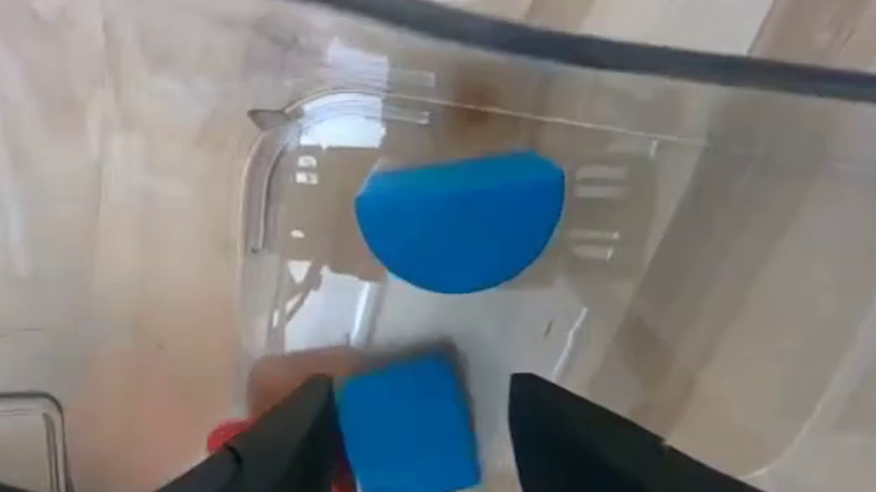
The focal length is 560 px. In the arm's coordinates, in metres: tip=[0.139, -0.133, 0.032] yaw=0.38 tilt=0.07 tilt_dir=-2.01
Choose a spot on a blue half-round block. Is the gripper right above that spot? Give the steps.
Blue half-round block: pixel (457, 220)
Spot straight below the gripper: (410, 316)
Offset right in the image ≈ 0.006 m
Offset up in the image ≈ 0.034 m
Image right, in the arm's axes = (cos(yaw), sin(yaw)) = (cos(0.38), sin(0.38)) = (0.929, 0.371)
Image up, in the arm's axes = (-sin(yaw), cos(yaw)) = (-0.371, 0.929)
Move = offset right × image right + offset up × image up = 0.006 × (0.929, 0.371) + 0.034 × (-0.371, 0.929) = (-0.007, 0.034) m
New position = tip + move = (0.139, -0.133) + (-0.007, 0.034) = (0.132, -0.099) m
Length of the move = √((-0.007)² + 0.034²) = 0.035 m
Lined up (within 0.02 m)? 0.035 ≥ 0.02, so no
